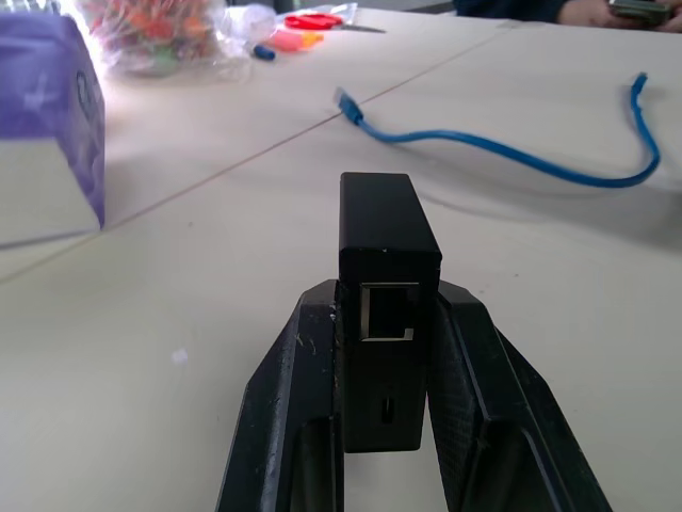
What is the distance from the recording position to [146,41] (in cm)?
38.8

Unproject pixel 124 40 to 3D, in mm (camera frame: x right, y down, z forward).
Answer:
(-202, -204, 382)

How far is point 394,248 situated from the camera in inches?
3.15

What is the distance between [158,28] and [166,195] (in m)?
0.24

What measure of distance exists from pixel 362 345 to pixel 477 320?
0.96 inches

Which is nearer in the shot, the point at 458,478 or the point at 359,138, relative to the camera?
the point at 458,478

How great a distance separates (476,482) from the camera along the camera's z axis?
2.55 inches

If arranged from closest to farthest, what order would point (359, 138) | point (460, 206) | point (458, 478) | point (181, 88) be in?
1. point (458, 478)
2. point (460, 206)
3. point (359, 138)
4. point (181, 88)

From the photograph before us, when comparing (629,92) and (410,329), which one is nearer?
(410,329)

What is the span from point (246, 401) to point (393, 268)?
0.117 feet

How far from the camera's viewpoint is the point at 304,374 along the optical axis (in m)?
0.06

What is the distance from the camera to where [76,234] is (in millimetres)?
211

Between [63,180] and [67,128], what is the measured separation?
2.4 centimetres

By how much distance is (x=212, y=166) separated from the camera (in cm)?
26.6

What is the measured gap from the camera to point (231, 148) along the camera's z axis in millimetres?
287

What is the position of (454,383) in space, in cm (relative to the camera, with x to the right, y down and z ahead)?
(1.8, 2.0, 6.9)

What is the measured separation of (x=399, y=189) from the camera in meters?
0.11

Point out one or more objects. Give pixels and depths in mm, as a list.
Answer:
- small black box (385, 228): 87 mm
